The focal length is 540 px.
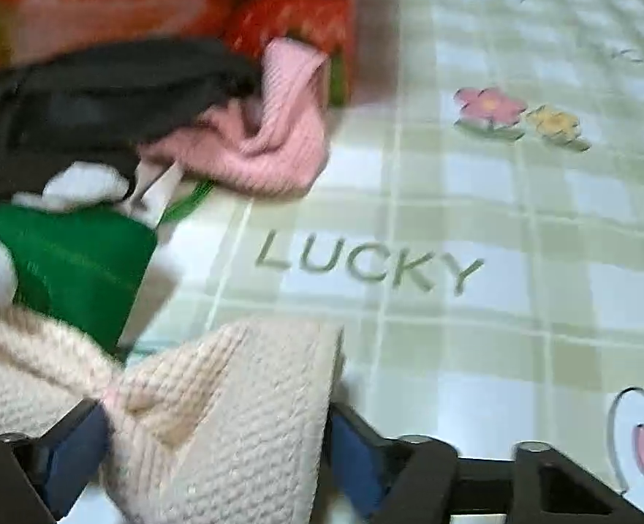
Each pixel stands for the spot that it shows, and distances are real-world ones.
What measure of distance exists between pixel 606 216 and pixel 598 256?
3.0 centimetres

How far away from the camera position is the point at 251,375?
0.438ft

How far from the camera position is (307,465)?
4.56 inches

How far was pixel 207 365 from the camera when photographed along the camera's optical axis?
0.146m

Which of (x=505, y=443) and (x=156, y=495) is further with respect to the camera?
(x=505, y=443)

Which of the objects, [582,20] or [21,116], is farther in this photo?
[582,20]

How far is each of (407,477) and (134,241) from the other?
15.2cm

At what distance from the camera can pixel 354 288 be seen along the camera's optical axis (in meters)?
0.218

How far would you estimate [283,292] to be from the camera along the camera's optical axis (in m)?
0.218

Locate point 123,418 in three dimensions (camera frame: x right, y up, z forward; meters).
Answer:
(-0.049, -0.040, 0.127)

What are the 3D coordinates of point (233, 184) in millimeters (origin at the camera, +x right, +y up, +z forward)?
(-41, 37, 254)

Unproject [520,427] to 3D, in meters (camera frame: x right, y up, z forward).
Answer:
(0.071, -0.056, 0.176)

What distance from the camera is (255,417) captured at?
0.122 m

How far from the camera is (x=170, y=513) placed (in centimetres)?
11.0

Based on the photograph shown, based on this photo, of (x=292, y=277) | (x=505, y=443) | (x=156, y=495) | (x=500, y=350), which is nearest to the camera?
(x=156, y=495)

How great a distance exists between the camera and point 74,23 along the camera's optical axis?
0.270 m

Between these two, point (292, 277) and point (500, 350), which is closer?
point (500, 350)

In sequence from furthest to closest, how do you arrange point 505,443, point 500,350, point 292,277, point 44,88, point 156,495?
point 44,88 > point 292,277 > point 500,350 > point 505,443 > point 156,495

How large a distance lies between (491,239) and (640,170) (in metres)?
0.118

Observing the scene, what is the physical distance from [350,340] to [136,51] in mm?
184

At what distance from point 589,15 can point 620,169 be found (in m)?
0.230

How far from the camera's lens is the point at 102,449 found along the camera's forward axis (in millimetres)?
117

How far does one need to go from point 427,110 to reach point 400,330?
0.151 meters
